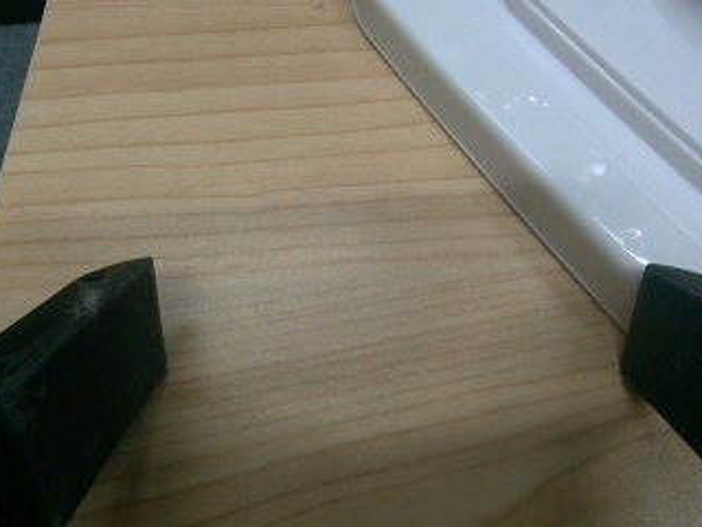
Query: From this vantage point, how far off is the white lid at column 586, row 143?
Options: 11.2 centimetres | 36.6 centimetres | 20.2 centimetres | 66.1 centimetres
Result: 11.2 centimetres
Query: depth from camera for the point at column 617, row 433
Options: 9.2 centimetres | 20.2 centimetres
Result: 9.2 centimetres
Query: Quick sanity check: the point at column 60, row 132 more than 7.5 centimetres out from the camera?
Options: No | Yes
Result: Yes
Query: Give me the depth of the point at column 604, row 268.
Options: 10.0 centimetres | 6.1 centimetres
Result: 10.0 centimetres
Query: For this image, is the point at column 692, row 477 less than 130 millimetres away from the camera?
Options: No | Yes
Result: Yes
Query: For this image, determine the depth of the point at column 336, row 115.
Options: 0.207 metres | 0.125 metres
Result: 0.125 metres
